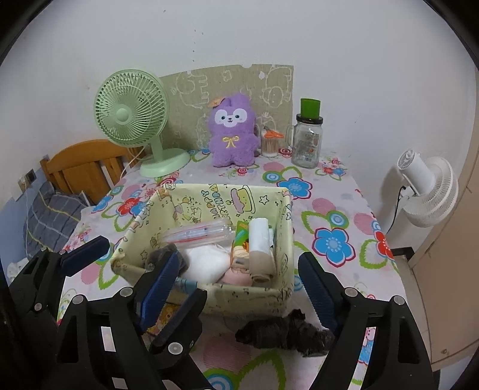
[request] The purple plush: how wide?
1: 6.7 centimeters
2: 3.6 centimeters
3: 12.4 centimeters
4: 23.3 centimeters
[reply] 3
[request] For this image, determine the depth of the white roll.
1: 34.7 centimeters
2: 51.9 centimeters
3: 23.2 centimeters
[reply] 3
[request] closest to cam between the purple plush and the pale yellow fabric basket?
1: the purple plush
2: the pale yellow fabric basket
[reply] 2
